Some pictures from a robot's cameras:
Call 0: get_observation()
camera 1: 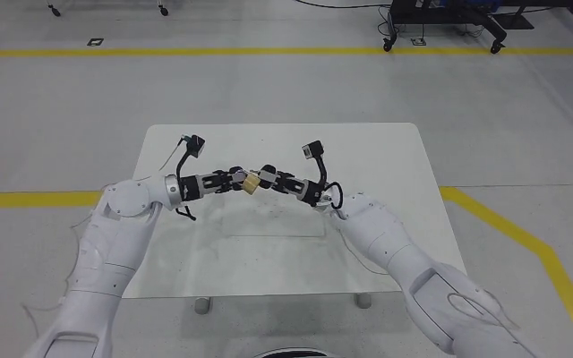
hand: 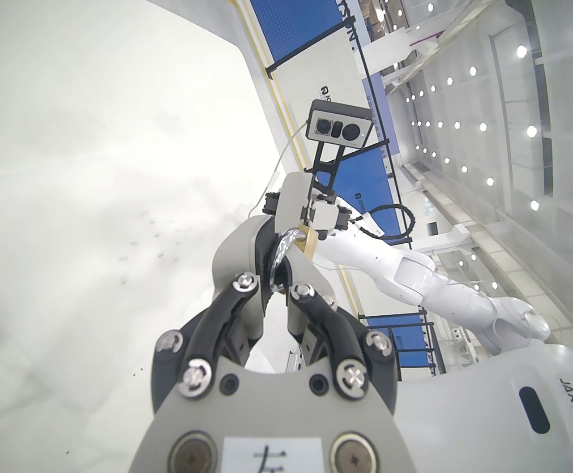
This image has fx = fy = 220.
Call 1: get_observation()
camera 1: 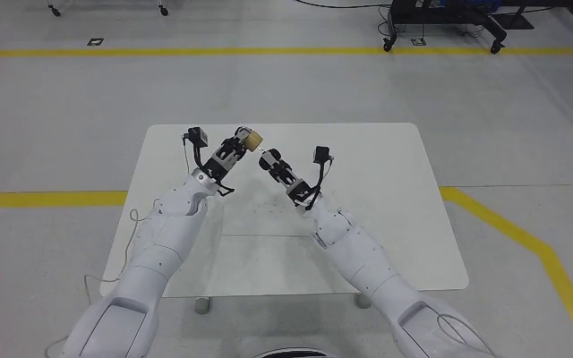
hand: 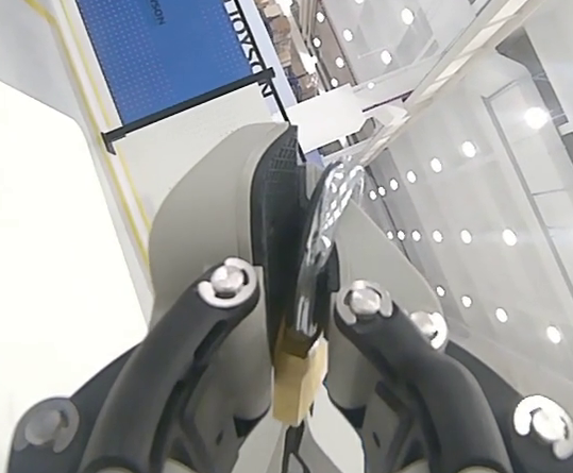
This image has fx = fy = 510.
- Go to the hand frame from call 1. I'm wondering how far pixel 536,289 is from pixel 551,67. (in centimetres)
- 387.7 centimeters
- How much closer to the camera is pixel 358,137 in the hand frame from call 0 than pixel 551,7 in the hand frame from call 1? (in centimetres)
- 661.1 centimeters
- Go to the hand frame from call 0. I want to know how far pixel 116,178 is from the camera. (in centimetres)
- 23.0 centimeters
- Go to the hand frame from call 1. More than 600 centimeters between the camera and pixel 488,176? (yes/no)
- yes
